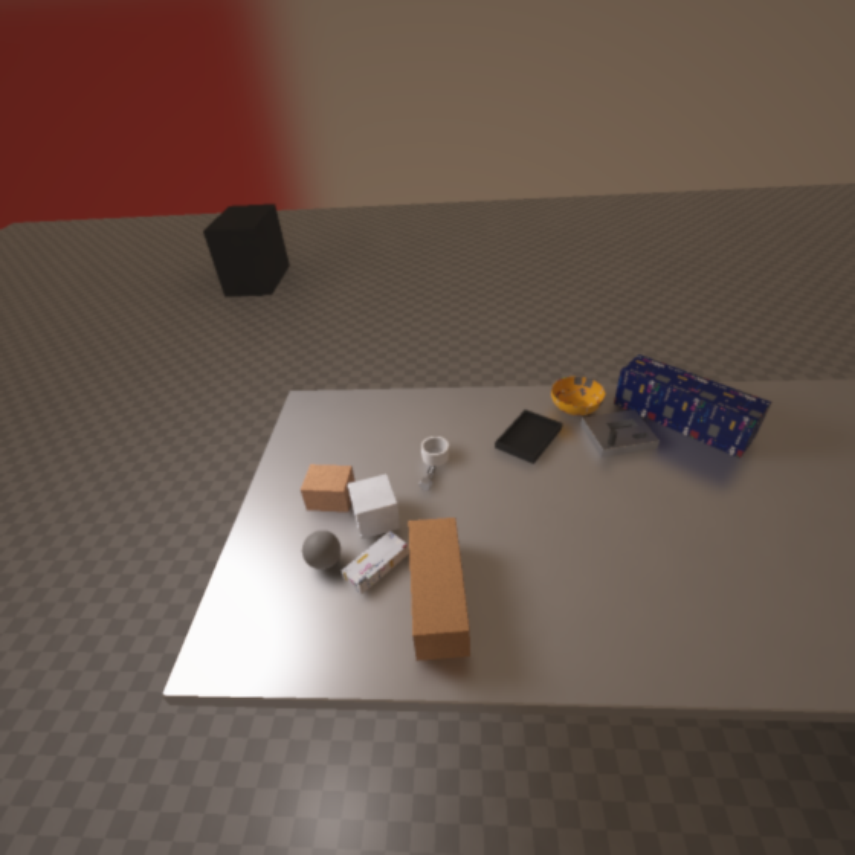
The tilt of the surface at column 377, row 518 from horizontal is 90 deg.
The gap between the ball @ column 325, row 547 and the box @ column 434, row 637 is 4.1 inches.
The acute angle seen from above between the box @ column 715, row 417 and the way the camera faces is 43 deg.
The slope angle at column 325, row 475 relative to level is 0 deg.
